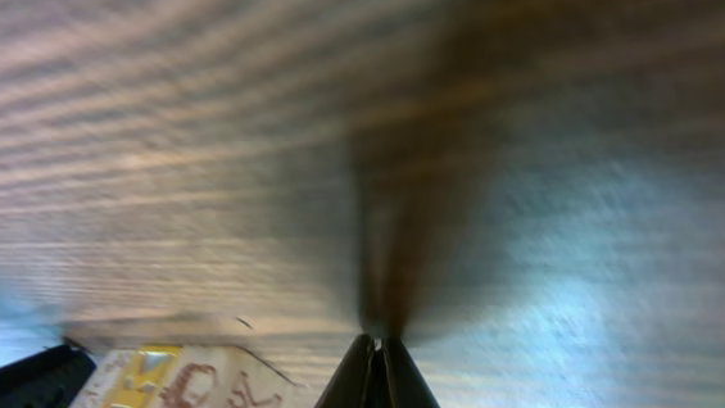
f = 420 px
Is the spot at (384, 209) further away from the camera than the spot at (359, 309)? No.
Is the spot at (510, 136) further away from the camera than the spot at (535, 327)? No.
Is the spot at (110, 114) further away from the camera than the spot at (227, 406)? No.
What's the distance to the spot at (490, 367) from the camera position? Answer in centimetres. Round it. 9
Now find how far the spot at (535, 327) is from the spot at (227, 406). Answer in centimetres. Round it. 9
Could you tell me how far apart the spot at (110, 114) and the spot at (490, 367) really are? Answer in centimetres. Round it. 9
